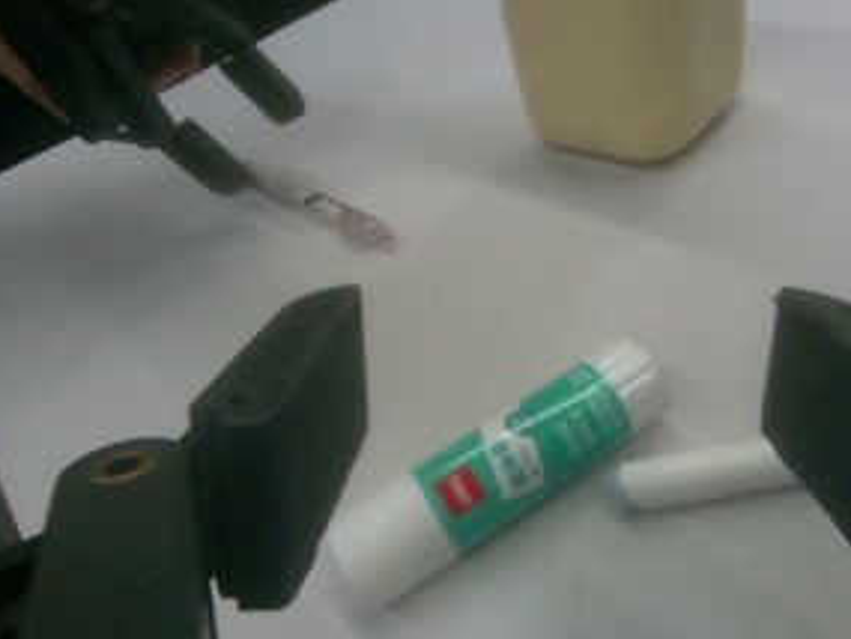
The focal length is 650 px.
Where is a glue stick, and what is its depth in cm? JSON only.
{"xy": [407, 530], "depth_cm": 15.9}
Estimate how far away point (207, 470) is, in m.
0.068
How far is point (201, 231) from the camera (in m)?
0.332
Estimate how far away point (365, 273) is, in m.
0.276
